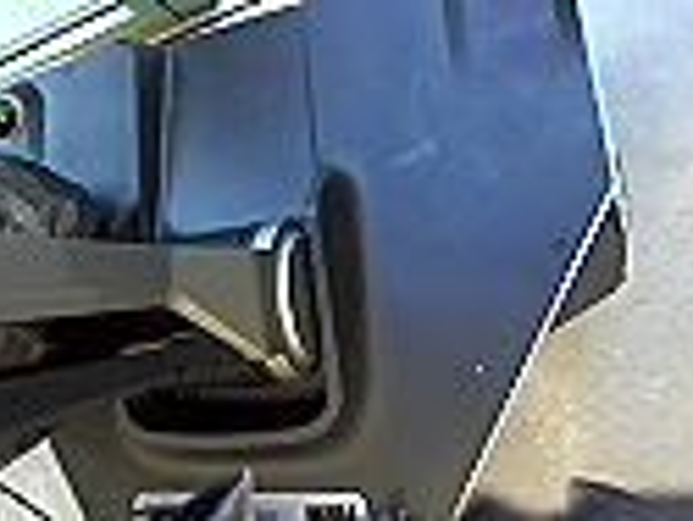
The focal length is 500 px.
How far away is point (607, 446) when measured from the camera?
62.0 centimetres

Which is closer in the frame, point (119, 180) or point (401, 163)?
point (401, 163)

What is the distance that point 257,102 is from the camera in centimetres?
47.6

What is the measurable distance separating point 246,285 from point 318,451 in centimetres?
15.6

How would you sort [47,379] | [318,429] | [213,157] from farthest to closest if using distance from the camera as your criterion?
[213,157], [318,429], [47,379]

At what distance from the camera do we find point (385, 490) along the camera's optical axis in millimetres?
375

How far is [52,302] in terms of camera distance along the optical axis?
198mm

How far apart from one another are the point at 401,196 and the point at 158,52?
1.076 feet

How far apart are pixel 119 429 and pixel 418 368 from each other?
275 millimetres

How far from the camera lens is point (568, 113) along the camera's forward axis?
373 millimetres

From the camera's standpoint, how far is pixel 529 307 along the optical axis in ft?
1.19

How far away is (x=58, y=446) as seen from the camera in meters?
0.48

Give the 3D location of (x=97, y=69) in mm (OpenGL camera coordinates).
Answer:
(-268, 206, -535)

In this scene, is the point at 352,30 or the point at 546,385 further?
the point at 546,385

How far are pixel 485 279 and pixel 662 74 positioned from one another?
45.5 centimetres

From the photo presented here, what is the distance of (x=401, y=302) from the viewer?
1.274 ft

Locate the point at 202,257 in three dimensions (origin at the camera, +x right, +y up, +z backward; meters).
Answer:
(-0.082, 0.002, -0.286)

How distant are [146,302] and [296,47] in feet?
1.03

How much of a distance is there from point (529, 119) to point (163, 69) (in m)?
0.38

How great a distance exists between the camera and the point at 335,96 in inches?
16.96

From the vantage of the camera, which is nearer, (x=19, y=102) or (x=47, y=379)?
(x=47, y=379)

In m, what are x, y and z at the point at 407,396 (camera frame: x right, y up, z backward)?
(0.046, -0.102, -0.378)

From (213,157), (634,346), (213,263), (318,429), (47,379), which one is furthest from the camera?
(634,346)
